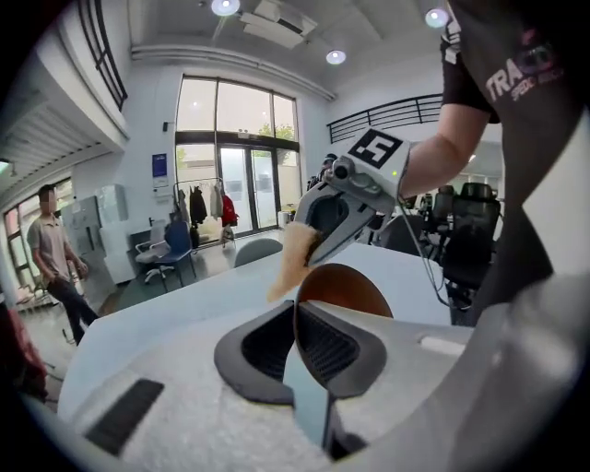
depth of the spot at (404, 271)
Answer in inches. About 16.8 in.
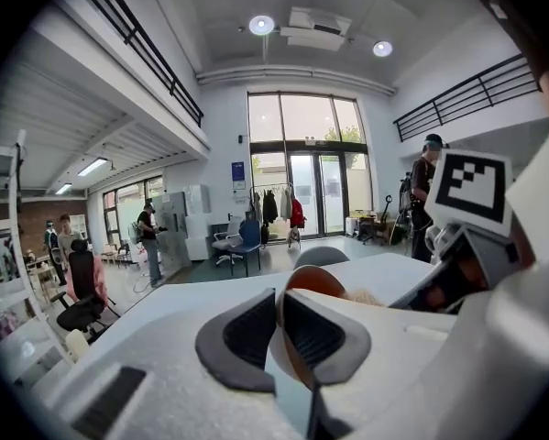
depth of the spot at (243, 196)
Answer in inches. About 127.2 in.
